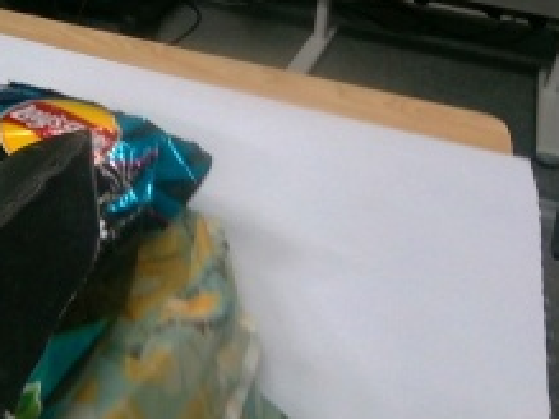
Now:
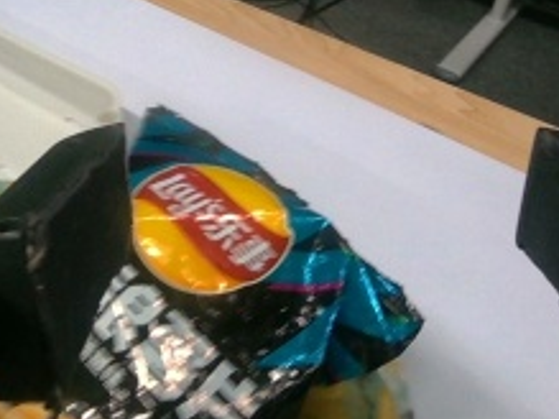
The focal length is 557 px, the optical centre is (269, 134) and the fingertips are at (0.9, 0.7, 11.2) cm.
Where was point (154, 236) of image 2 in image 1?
[17, 142]
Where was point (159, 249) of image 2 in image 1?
[19, 144]
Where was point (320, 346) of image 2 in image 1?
[146, 191]
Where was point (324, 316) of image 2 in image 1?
[146, 174]
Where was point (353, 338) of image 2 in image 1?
[171, 186]
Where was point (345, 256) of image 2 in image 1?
[159, 137]
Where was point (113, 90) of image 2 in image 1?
out of view
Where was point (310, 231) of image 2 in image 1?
[133, 127]
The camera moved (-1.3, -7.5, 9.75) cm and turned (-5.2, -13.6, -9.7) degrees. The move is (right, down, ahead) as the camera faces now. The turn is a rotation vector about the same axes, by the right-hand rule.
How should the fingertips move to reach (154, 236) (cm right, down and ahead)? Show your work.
In image 1: (17, 142)
Lens distortion: small
With the camera's turn undone = (17, 142) rotated by (5.2, 13.6, 9.7) degrees = (168, 64)
Disparity in y = 64 − 236 = -172 px
Pixels from centre = 64 − 134 = -70 px
Depth = (focal length × move down − pixels from centre × move ahead) ÷ disparity = (557 × (-7.5) − (-70) × 9.75) ÷ (-172) = (-4177.5 − (-682.5)) ÷ (-172) = -3495 ÷ (-172) = 20.3 cm
Right of the camera = (x − centre x) × depth ÷ focal length = (154 − 269) × 20.3 ÷ 557 = -4.2 cm
Down from the camera = (y − centre y) × depth ÷ focal length = (236 − 134) × 20.3 ÷ 557 = 3.7 cm
Offset = (right, down, depth) − fingertips = (-4.2, 3.7, 20.3) − (0.9, 0.7, 11.2) = (-5.1, 3.0, 9.1) cm
Between the fingers? no
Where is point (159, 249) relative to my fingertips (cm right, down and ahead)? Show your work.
In image 1: (19, 144)
Lens distortion: small
With the camera's turn undone = (19, 144) rotated by (5.2, 13.6, 9.7) degrees = (169, 66)
Disparity in y = 66 − 249 = -183 px
Pixels from centre = 66 − 134 = -68 px
Depth = (focal length × move down − pixels from centre × move ahead) ÷ disparity = (557 × (-7.5) − (-68) × 9.75) ÷ (-183) = (-4177.5 − (-663)) ÷ (-183) = -3514.5 ÷ (-183) = 19.2 cm
Right of the camera = (x − centre x) × depth ÷ focal length = (159 − 269) × 19.2 ÷ 557 = -3.8 cm
Down from the camera = (y − centre y) × depth ÷ focal length = (249 − 134) × 19.2 ÷ 557 = 4.0 cm
Offset = (right, down, depth) − fingertips = (-3.8, 4.0, 19.2) − (0.9, 0.7, 11.2) = (-4.7, 3.3, 8.0) cm
Between the fingers? no
